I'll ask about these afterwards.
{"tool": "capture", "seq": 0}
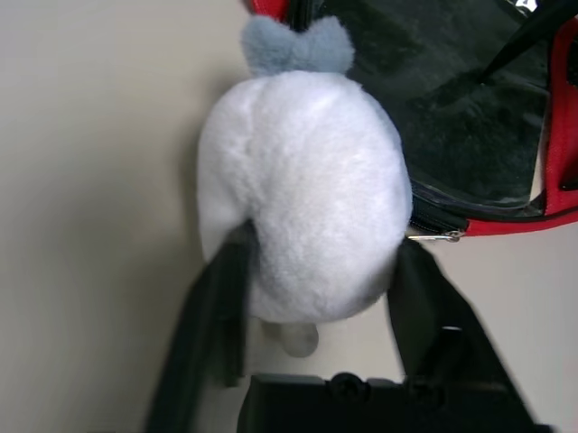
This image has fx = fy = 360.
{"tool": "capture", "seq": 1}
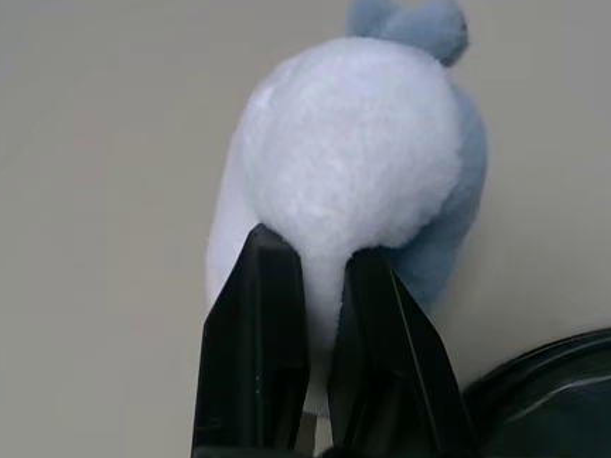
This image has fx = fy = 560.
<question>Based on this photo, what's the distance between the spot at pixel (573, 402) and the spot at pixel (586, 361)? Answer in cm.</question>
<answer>About 1.3cm.</answer>
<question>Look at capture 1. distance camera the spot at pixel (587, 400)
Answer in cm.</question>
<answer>About 17.3cm.</answer>
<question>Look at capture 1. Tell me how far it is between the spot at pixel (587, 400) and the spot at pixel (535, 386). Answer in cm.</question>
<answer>About 1.4cm.</answer>
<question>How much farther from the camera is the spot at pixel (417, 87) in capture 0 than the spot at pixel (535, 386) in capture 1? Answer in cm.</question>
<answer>3.1cm.</answer>
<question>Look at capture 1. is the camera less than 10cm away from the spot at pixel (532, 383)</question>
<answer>No.</answer>
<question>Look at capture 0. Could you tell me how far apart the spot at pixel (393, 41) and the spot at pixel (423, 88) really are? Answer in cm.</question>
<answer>About 3.5cm.</answer>
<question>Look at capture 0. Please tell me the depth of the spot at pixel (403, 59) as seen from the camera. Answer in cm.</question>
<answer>About 21.3cm.</answer>
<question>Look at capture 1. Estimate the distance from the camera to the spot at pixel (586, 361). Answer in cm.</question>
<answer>About 17.9cm.</answer>
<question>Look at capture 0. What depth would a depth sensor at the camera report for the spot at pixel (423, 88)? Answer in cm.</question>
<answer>About 21.1cm.</answer>
